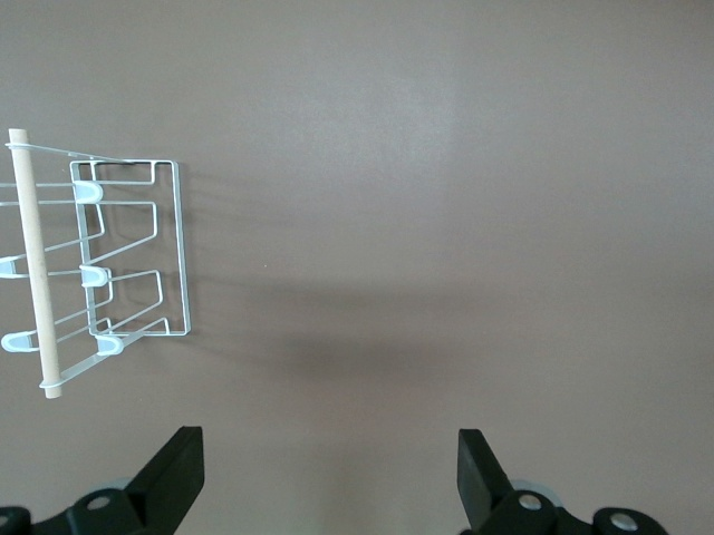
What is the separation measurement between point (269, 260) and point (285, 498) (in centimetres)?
34.9

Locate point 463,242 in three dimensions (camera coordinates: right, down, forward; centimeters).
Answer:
(13.0, -3.8, 54.5)

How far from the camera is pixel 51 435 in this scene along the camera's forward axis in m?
0.611

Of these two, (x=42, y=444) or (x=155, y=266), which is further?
(x=42, y=444)

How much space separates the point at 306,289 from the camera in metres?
0.561

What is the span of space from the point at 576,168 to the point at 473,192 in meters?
0.127

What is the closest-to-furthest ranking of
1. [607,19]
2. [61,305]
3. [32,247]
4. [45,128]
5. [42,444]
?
[32,247] < [607,19] < [45,128] < [61,305] < [42,444]

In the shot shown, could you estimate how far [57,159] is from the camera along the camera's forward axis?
1.765ft

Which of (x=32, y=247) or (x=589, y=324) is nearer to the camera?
(x=32, y=247)

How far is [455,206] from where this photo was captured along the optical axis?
53.7cm

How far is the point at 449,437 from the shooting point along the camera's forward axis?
0.596 meters

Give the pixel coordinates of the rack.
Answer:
[106,273]

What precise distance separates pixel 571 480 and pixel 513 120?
0.497m

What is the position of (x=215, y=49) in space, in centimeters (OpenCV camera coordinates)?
(-17.1, -26.4, 50.9)

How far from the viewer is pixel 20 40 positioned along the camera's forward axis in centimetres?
51.2

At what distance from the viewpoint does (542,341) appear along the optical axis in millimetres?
567

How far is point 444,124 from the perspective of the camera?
51.8 centimetres

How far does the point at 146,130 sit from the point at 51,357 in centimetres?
28.4
